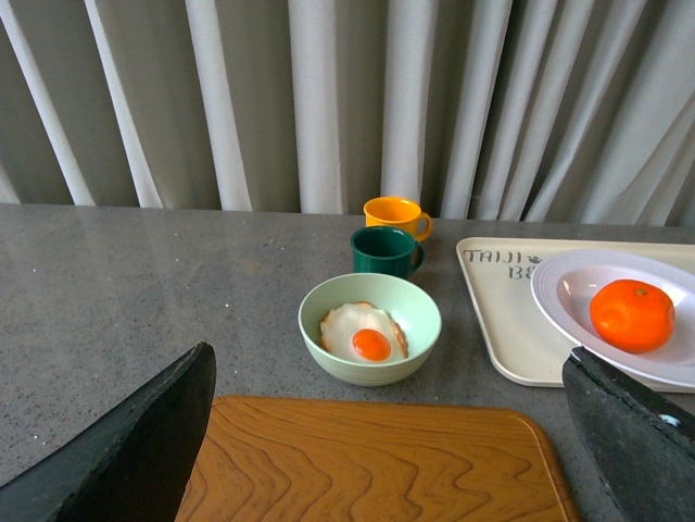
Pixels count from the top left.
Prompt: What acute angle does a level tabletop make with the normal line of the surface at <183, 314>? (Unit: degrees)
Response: Approximately 90 deg

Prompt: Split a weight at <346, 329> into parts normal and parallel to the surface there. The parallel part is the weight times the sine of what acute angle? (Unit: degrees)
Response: Approximately 10 deg

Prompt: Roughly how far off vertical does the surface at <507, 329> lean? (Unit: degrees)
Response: Approximately 89 deg

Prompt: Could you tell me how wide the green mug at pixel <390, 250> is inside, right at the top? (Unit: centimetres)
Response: Approximately 6.6cm

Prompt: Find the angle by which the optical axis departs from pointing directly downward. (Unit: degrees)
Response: Approximately 59 deg

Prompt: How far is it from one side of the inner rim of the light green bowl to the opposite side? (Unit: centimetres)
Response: Approximately 12.3cm

